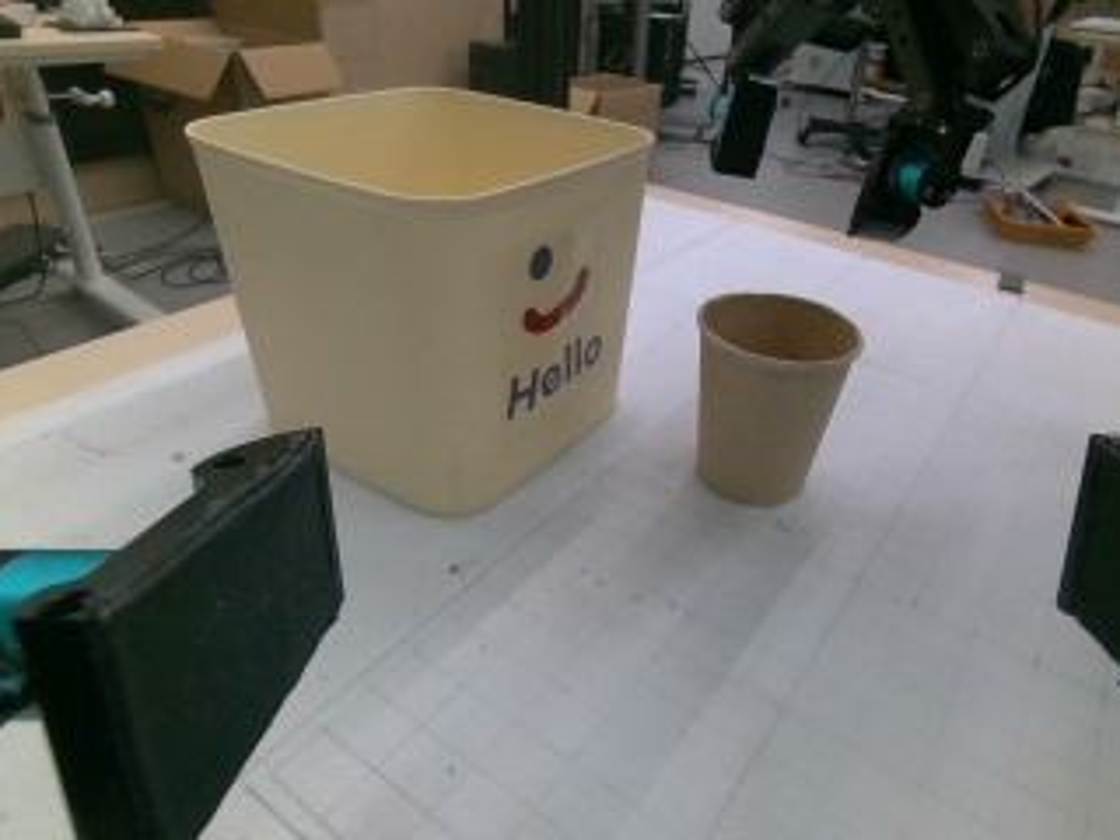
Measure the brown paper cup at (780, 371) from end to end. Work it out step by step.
True span ≈ 9.9 cm
Edge pixels: (780, 295), (780, 502)
Apparent span = 502 − 295 = 207 px
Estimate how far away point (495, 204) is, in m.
0.27
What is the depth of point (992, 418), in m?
0.46
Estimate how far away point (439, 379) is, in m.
0.30
